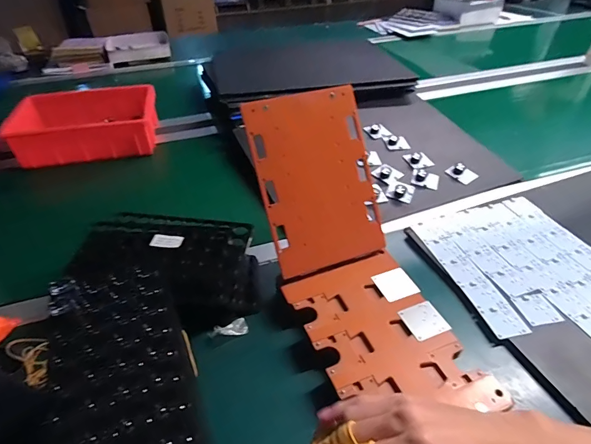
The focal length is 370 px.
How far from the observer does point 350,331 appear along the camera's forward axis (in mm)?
446

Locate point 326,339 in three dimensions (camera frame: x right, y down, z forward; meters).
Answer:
(0.036, 0.140, 0.437)

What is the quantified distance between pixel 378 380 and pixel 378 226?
0.21 m

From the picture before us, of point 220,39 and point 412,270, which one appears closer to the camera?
point 412,270

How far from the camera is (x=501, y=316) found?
488 millimetres

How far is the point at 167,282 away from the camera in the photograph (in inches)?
17.09

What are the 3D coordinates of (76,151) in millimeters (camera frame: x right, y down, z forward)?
(-459, -147, 748)

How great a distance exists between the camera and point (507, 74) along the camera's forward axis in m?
1.12

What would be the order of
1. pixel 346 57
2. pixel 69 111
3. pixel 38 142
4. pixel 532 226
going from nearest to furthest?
pixel 532 226, pixel 38 142, pixel 69 111, pixel 346 57

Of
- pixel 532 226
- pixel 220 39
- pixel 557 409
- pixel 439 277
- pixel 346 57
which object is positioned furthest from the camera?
pixel 220 39

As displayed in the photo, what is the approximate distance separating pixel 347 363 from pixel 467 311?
0.20 metres

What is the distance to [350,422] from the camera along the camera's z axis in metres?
0.28

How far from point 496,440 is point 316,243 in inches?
11.67

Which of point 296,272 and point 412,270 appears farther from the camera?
point 412,270

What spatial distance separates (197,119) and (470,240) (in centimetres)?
68.7

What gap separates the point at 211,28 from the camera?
234.6 centimetres

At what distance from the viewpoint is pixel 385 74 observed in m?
1.66

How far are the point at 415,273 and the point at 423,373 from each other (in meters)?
0.20

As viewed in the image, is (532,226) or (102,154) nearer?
(532,226)

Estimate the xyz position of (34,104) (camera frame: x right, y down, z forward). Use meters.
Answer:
(-0.602, -0.271, 0.822)

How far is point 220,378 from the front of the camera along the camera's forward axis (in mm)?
422

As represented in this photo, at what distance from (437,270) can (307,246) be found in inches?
8.27

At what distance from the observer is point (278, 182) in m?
0.48
